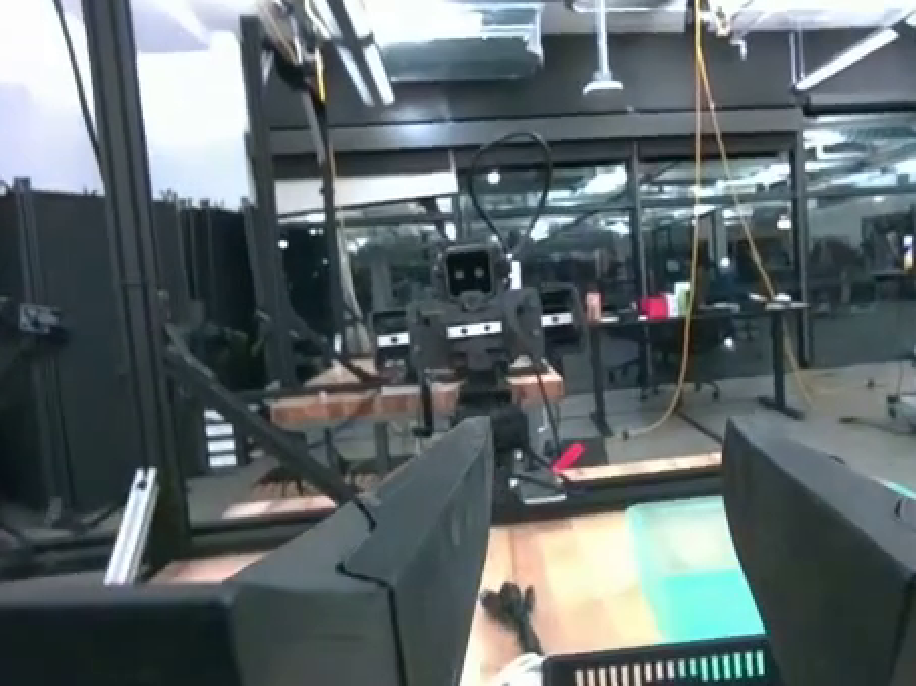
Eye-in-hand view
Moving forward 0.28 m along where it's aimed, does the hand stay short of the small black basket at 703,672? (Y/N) N
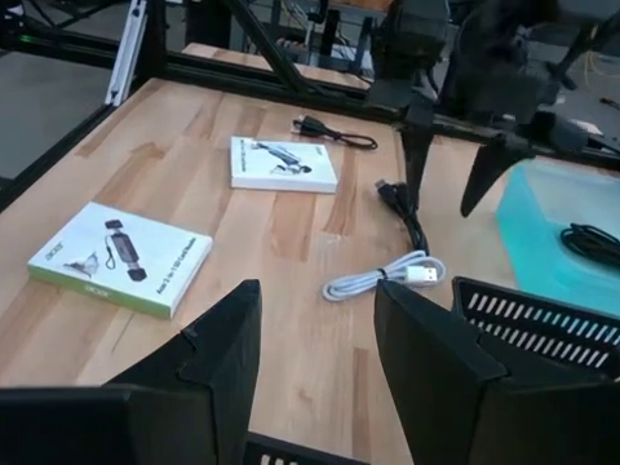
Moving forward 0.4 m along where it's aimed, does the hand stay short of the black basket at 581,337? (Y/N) N
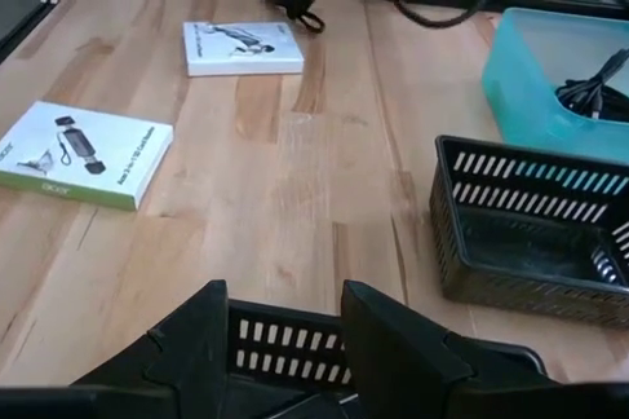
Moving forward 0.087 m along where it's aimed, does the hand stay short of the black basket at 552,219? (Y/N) Y
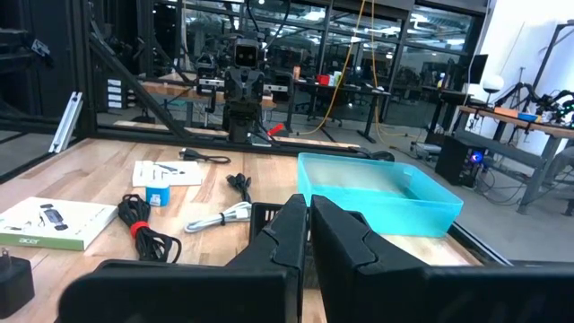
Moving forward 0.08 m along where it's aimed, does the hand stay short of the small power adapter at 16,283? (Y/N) Y
